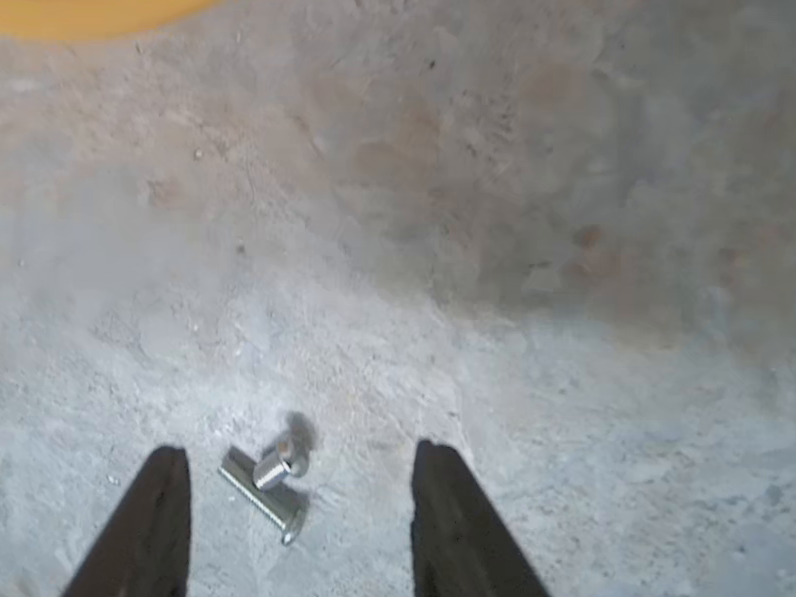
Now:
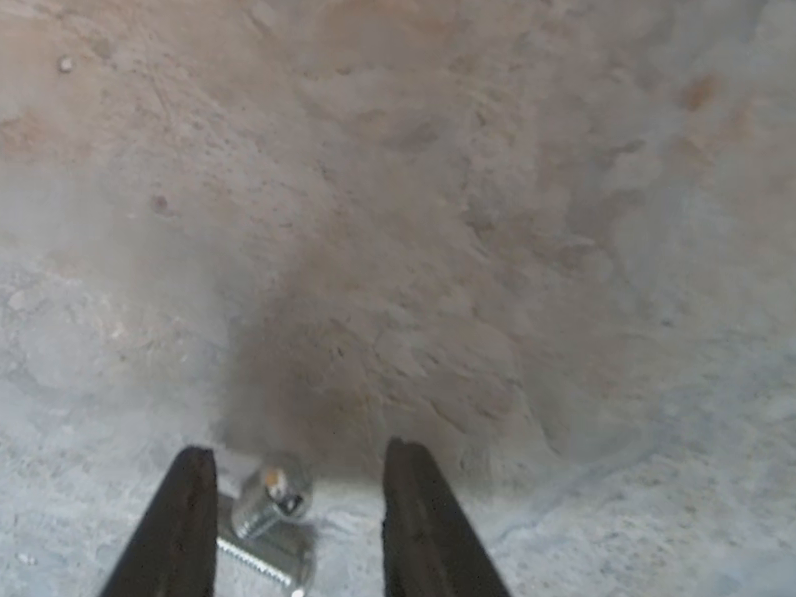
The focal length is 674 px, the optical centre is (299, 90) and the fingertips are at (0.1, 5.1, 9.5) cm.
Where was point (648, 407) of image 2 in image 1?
[547, 452]
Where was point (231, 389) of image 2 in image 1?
[266, 382]
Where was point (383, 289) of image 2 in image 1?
[373, 331]
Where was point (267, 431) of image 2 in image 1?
[285, 416]
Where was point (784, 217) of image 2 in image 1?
[645, 330]
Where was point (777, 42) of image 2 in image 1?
[640, 211]
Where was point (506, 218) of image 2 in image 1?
[457, 298]
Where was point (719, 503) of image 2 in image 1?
[597, 539]
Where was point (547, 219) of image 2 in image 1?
[484, 303]
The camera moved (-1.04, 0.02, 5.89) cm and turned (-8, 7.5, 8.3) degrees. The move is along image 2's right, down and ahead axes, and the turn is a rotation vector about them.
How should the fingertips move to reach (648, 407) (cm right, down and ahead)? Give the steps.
Match in image 1: (547, 452)
Lens distortion: small
Without the rotation = (547, 452) rotated by (8, -7.5, -8.3) degrees = (478, 298)
Parallax in x = 478 - 648 = -170 px
Pixels from centre = 478 - 299 = 179 px
Depth = (focal length · move right - pixels from centre · move ahead) / parallax = (674 · (-1.04) - 179 · 5.89) / (-170) = (-700.96 - 1054.31) / (-170) = -1755.27 / (-170) = 10.3 cm
Right of the camera ≈ 5.4 cm
Down from the camera ≈ 4.5 cm
From the fingertips = (right, down, depth) - fingertips = (5.4, 4.5, 10.3) - (0.1, 5.1, 9.5) = (5.3, -0.6, 0.8) cm
Between the fingers? no
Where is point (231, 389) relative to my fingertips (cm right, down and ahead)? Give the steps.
Match in image 1: (266, 382)
Lens distortion: small, but non-square pixels can throw off triangulation
Depth by eye ≈ 10.4 cm
Right of the camera ≈ -1.0 cm
Down from the camera ≈ 4.3 cm
From the fingertips = (right, down, depth) - fingertips = (-1.0, 4.3, 10.4) - (0.1, 5.1, 9.5) = (-1.1, -0.8, 0.9) cm
Between the fingers? maybe
